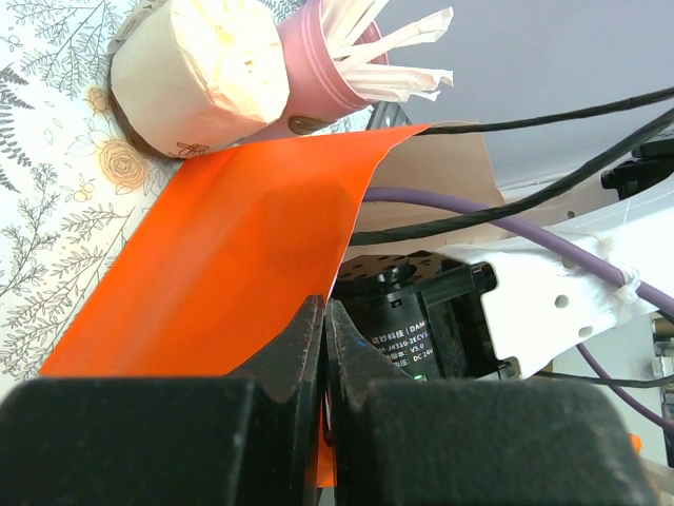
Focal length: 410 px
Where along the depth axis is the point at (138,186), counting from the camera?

361 millimetres or so.

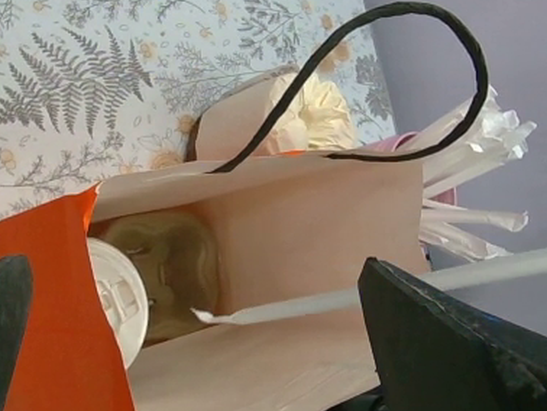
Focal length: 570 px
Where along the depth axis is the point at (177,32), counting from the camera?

565 millimetres or so.

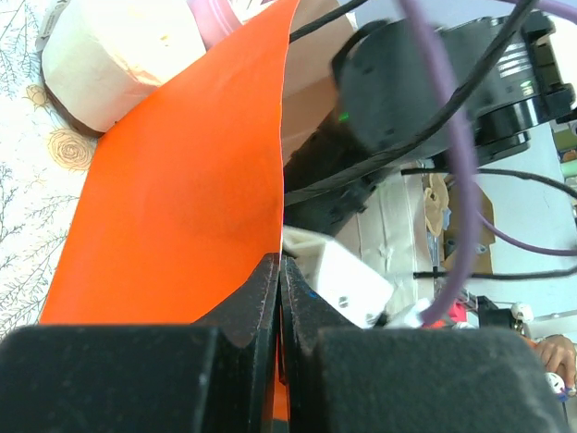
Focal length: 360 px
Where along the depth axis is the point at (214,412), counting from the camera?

34 millimetres or so.

